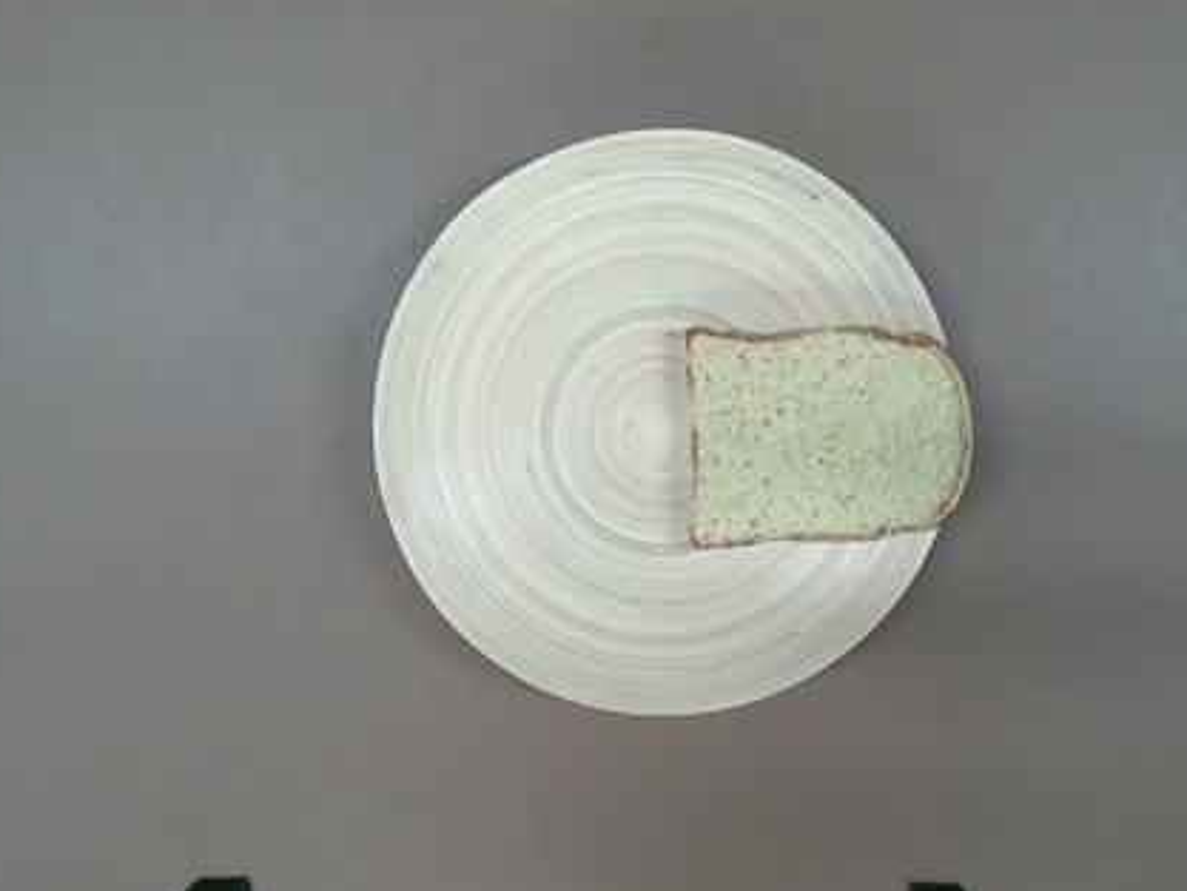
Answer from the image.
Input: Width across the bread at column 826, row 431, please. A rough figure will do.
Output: 140 mm
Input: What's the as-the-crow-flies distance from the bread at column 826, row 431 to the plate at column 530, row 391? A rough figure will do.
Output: 158 mm
